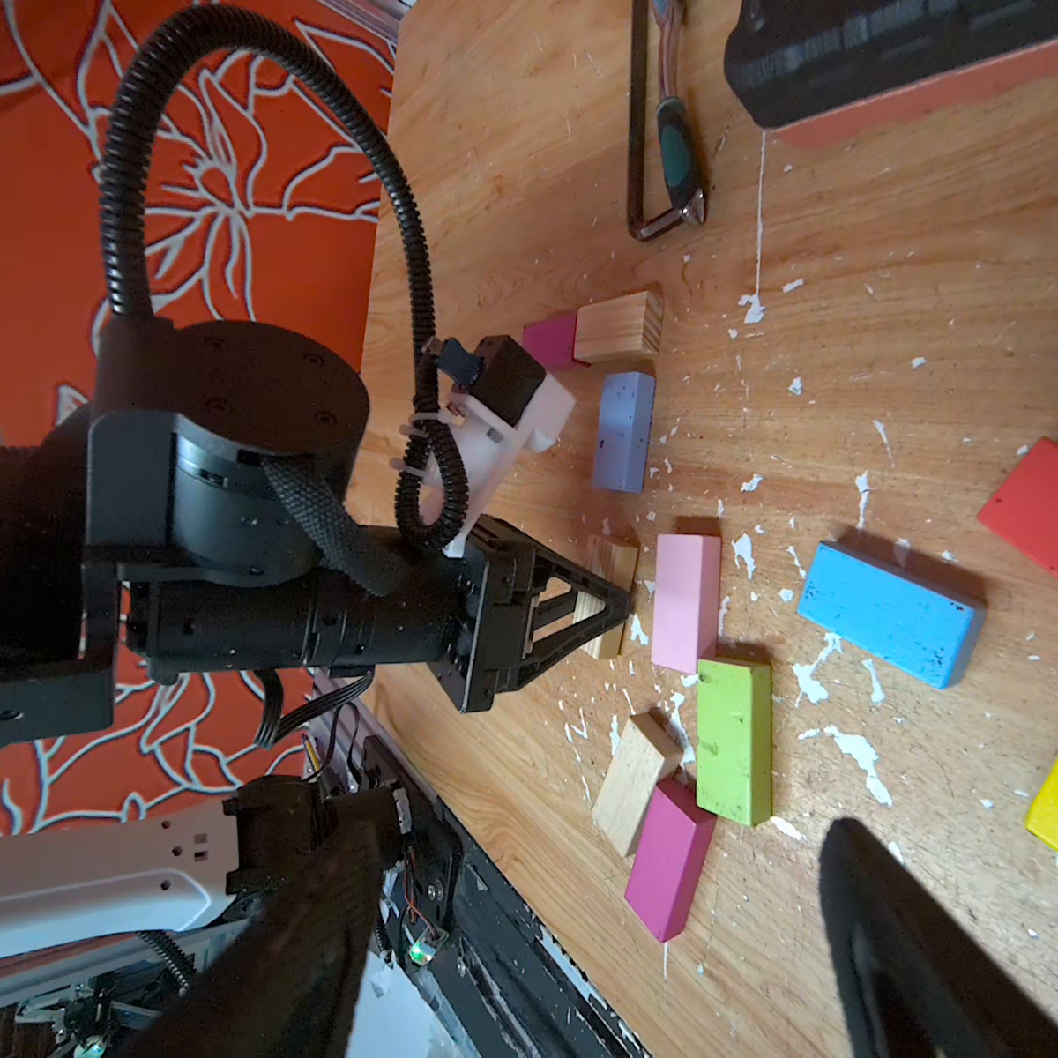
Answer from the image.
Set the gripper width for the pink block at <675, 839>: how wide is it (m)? 0.031 m
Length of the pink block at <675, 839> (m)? 0.066 m
